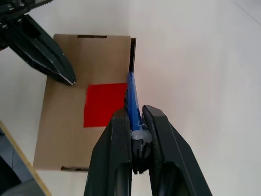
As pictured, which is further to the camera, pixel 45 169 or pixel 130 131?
pixel 45 169

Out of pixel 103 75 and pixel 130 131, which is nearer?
pixel 130 131

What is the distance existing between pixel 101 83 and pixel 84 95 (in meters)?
0.019

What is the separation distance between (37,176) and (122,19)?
26.2 cm

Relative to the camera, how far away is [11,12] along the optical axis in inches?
5.00

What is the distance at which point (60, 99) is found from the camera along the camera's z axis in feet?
0.492

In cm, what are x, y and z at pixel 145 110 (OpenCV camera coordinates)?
(0.9, 0.7, 8.8)

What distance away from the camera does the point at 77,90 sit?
0.153 meters

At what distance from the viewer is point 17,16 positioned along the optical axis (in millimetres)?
133

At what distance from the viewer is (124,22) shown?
266 millimetres

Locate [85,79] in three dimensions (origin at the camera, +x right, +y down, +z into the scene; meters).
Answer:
(-0.042, -0.018, 0.156)

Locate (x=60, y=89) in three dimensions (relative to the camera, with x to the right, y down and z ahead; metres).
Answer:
(-0.065, -0.008, 0.154)

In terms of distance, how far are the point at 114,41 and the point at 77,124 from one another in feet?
0.296

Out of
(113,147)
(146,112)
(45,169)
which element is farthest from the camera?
(45,169)

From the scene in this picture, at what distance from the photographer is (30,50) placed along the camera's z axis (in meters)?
0.135

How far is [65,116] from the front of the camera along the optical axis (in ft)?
0.471

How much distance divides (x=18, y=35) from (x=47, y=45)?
0.074ft

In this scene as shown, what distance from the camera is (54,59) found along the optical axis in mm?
142

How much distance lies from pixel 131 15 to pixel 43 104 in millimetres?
206

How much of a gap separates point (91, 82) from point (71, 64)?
1.14 inches

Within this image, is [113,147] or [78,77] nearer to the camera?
[113,147]

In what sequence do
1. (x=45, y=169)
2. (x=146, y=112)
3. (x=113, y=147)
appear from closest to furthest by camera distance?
(x=113, y=147), (x=146, y=112), (x=45, y=169)

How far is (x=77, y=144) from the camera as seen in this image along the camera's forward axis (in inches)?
5.34
